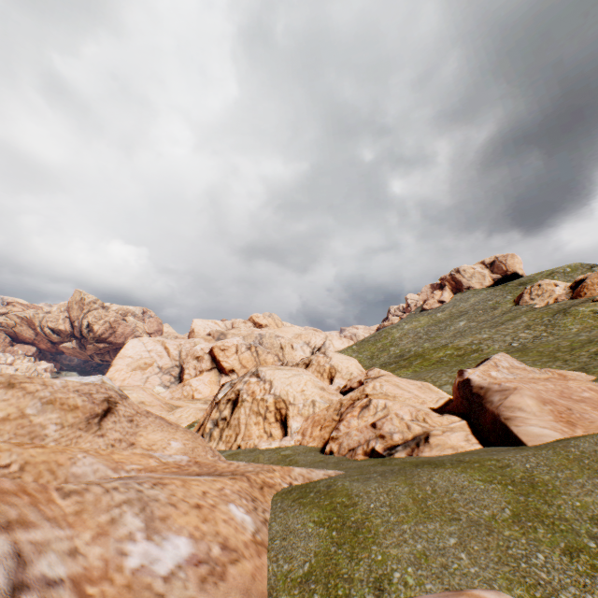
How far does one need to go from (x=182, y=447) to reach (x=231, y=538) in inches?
340

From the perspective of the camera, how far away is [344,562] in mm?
4012

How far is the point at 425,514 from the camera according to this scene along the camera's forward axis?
471 centimetres

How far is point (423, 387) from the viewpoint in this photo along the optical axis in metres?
22.5

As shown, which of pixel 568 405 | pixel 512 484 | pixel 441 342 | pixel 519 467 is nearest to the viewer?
pixel 512 484

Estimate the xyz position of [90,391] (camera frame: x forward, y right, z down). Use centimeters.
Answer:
(1134, -792, 352)

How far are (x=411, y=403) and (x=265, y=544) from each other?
1459cm

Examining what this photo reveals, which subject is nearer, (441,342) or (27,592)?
(27,592)

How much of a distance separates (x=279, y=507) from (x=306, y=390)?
54.6 ft

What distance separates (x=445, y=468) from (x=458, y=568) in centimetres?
281

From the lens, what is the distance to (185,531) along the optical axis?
13.4 feet

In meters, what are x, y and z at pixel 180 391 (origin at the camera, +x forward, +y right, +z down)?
(67.44, -26.66, 20.97)

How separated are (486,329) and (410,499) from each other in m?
66.0

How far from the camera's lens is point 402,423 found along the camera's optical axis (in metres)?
11.9

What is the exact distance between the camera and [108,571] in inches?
124

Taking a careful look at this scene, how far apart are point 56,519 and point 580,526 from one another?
6.53 metres

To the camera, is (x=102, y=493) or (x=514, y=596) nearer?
(x=514, y=596)

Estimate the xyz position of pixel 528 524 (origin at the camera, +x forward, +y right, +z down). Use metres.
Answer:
(4.15, 3.19, 3.13)

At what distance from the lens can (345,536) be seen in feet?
14.9

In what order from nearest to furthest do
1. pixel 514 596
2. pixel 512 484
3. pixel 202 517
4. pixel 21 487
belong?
pixel 514 596, pixel 21 487, pixel 202 517, pixel 512 484

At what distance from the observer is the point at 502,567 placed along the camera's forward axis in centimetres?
357

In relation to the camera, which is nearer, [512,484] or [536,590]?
[536,590]

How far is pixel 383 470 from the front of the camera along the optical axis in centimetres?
805
